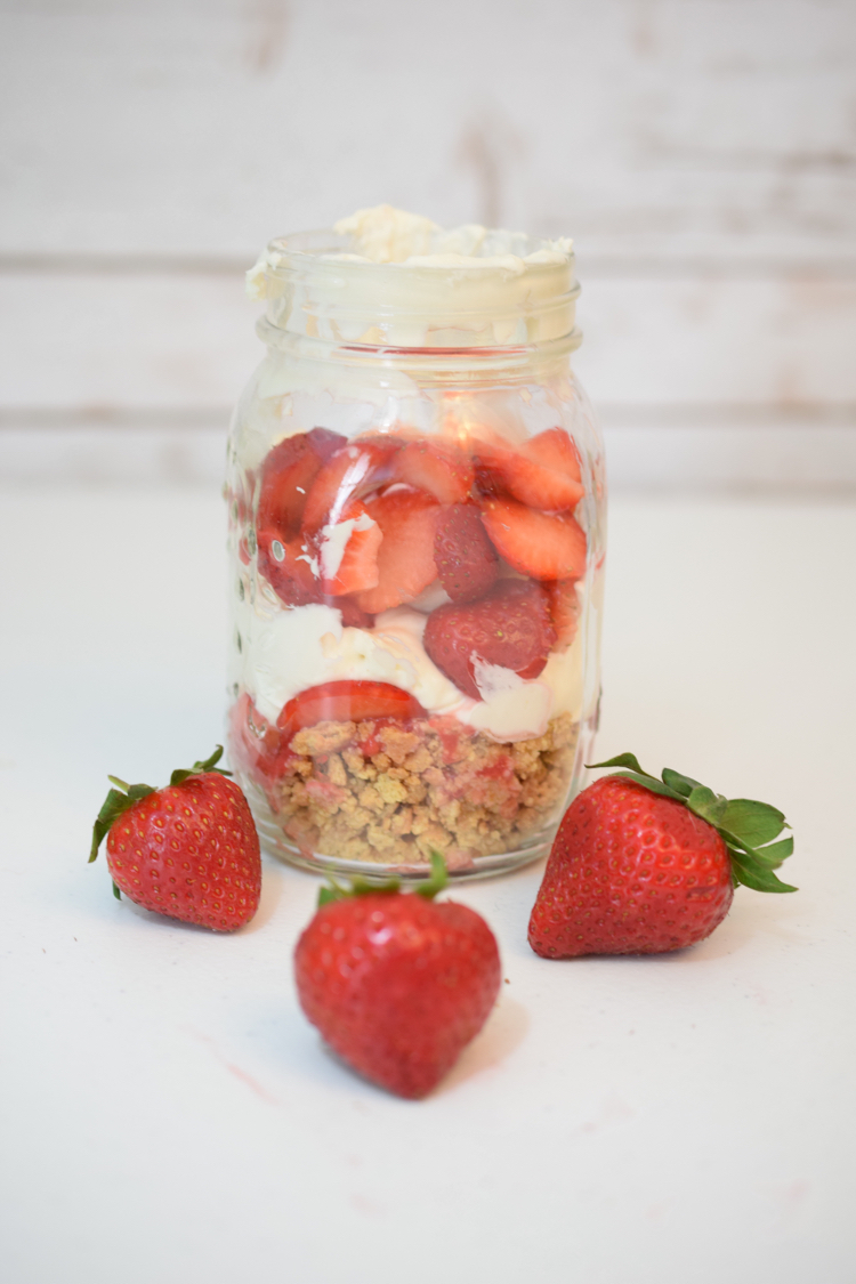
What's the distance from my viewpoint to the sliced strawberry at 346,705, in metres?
Approximately 0.415 metres
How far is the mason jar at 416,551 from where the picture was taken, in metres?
Approximately 0.407 metres
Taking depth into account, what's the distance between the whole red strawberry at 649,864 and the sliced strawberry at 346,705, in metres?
Approximately 0.071 metres
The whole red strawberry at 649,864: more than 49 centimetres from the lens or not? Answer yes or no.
No
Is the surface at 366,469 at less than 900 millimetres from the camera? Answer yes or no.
Yes
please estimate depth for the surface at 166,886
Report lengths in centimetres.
Approximately 40.2 centimetres
